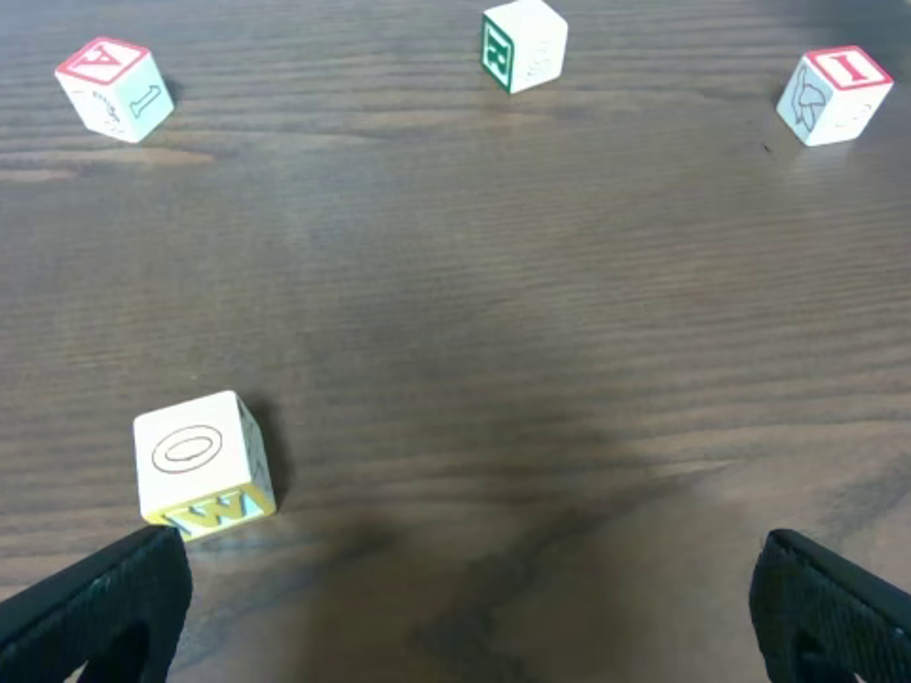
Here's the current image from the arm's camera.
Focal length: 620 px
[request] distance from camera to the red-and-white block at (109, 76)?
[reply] approximately 261 millimeters
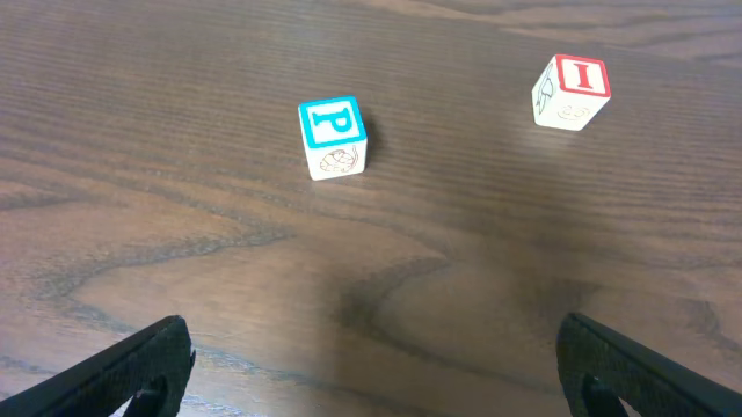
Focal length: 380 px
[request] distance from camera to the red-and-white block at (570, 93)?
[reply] approximately 207 millimeters
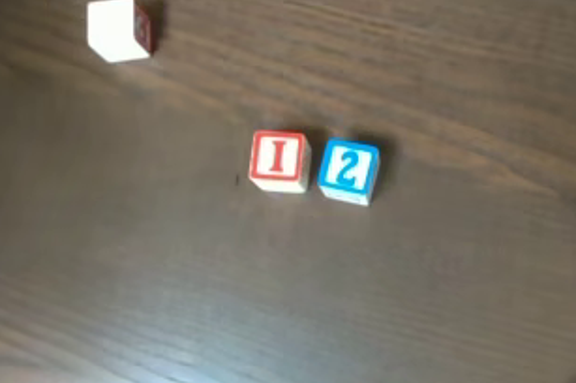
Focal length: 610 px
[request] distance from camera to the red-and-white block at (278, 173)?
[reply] approximately 355 millimeters
